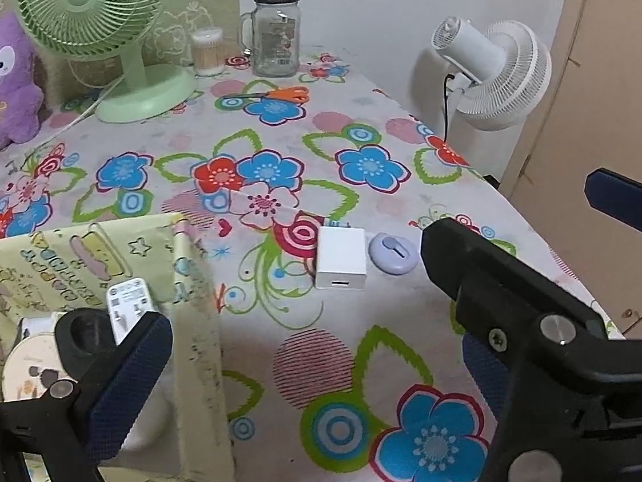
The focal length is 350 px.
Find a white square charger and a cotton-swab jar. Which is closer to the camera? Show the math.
White square charger: pixel (339, 258), depth: about 27.0 cm
Cotton-swab jar: pixel (206, 52), depth: about 52.4 cm
Compare the depths: 27.0 < 52.4
Answer: white square charger
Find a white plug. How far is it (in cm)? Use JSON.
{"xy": [130, 304], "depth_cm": 18.6}
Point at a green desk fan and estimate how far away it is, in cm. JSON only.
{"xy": [100, 4], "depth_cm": 29.0}
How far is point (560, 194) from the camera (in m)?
1.09
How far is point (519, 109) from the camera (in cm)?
63.3
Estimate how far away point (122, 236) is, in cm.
18.9
